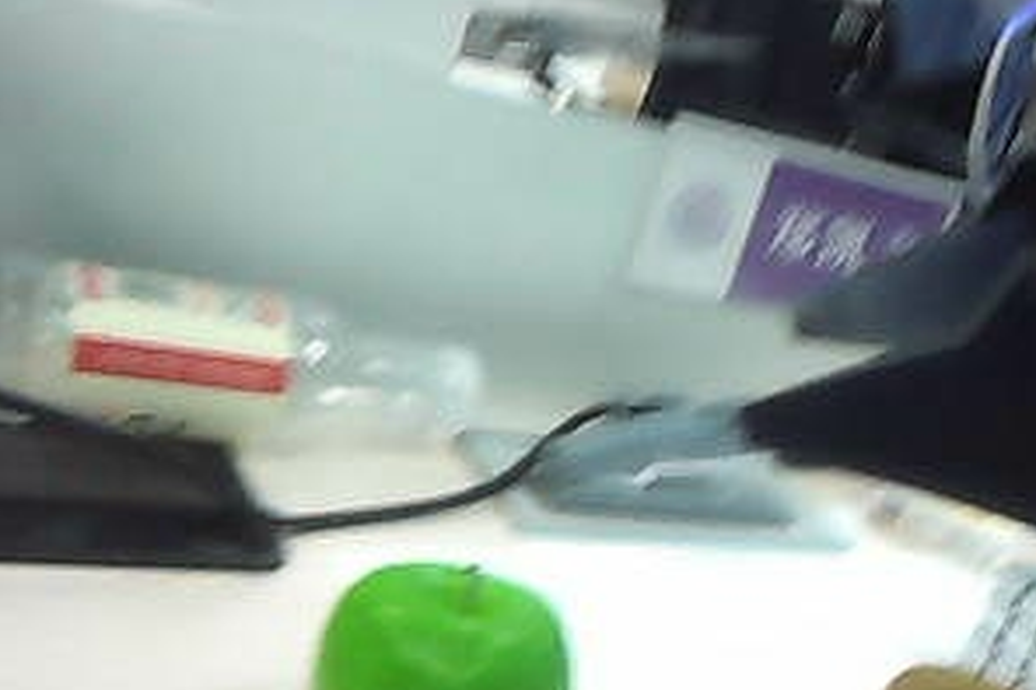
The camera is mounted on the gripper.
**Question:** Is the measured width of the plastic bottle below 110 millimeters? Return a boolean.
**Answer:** True

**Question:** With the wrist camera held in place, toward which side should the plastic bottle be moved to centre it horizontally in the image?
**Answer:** right

